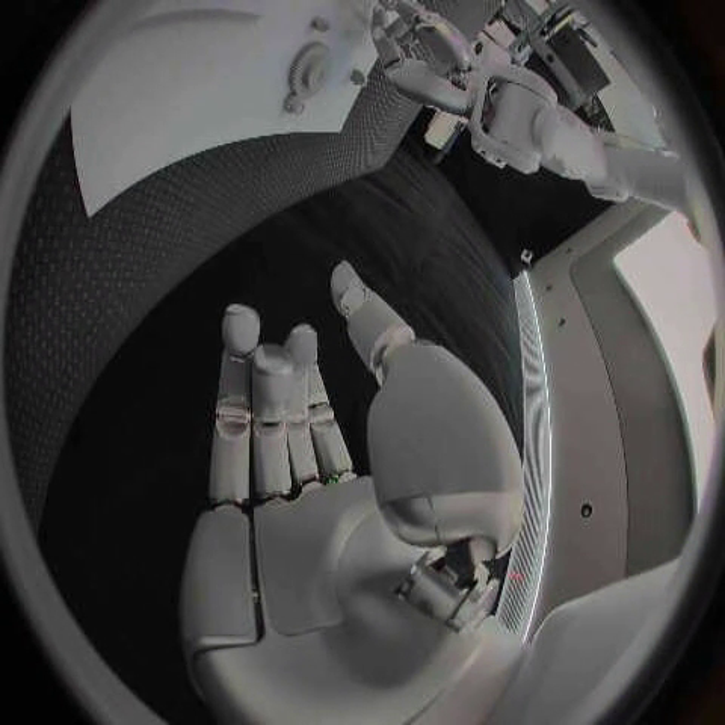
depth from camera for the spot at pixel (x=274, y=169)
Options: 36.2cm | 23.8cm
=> 23.8cm
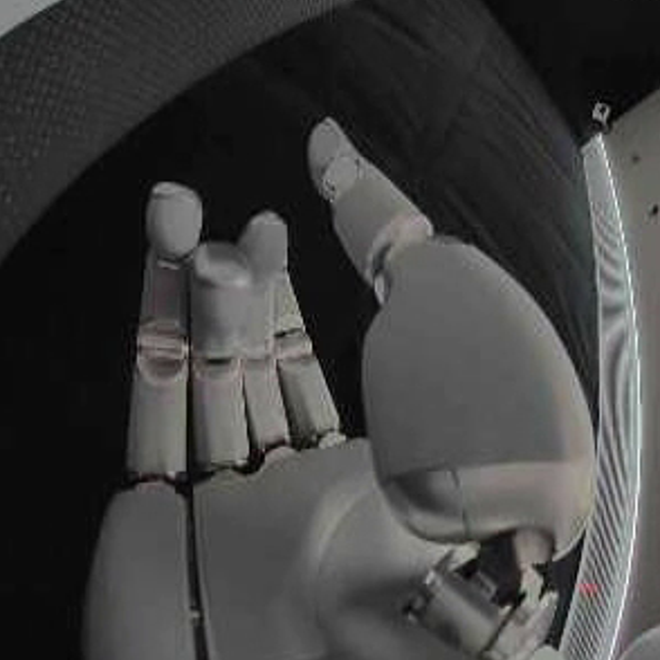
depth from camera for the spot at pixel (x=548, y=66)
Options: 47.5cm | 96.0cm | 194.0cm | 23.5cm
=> 194.0cm
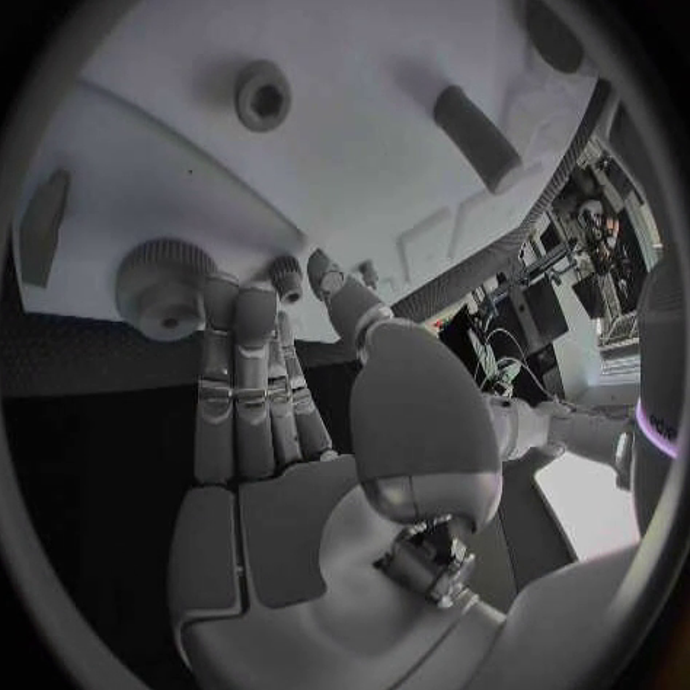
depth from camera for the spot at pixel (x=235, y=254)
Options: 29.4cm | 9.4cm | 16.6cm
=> 9.4cm
